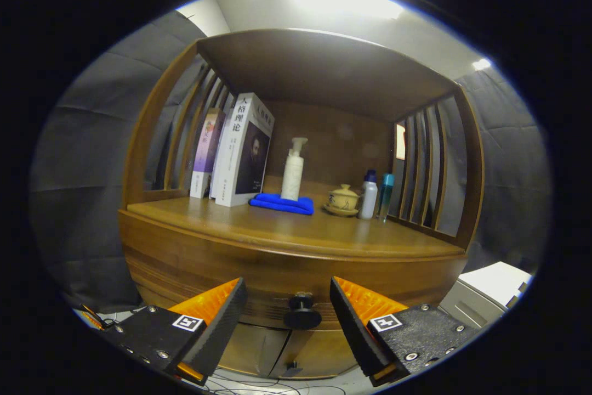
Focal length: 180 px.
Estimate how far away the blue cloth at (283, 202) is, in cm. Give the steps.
True size ≈ 13.0 cm
Opposite edges: (253, 198), (313, 207)
Size in pixels = √((313 − 253)² + (207 − 198)²) = 61 px
Distance from the camera = focal length × true size ÷ size in pixels = 180 × 13.0 ÷ 61 = 38.4 cm
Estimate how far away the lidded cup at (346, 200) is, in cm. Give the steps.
True size ≈ 7.1 cm
Opposite edges: (328, 199), (358, 201)
Size in pixels = √((358 − 328)² + (201 − 199)²) = 30 px
Distance from the camera = focal length × true size ÷ size in pixels = 180 × 7.1 ÷ 30 = 42.6 cm
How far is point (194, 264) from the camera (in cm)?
17.5
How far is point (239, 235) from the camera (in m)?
0.18
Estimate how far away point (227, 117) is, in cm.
33.6
